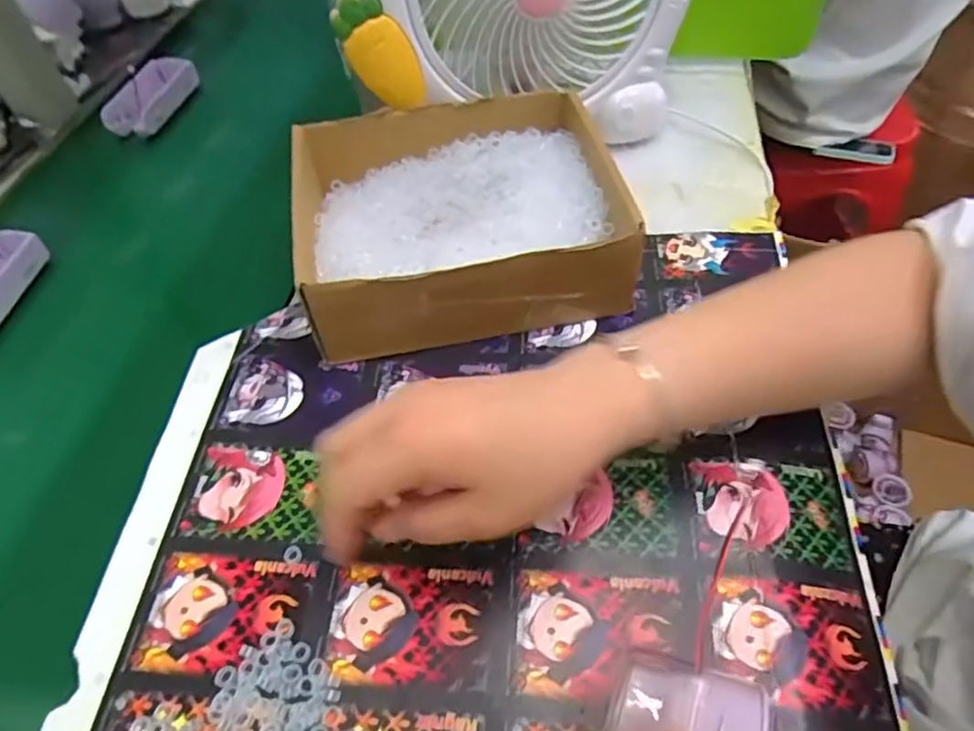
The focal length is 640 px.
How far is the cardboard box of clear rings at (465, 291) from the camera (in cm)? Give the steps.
Opposite edges: (292, 267), (640, 211)
True size: about 24.4 cm
Size in the image = sqrt((640 - 292)^2 + (267 - 211)^2) = 352 px
Distance from the camera = focal length * true size / size in the image = 640 * 24.4 / 352 = 44.4 cm
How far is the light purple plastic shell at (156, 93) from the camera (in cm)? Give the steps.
Opposite edges: (187, 59), (115, 134)
True size: about 10.3 cm
Size in the image = sqrt((187 - 115)^2 + (134 - 59)^2) = 104 px
Distance from the camera = focal length * true size / size in the image = 640 * 10.3 / 104 = 63.4 cm
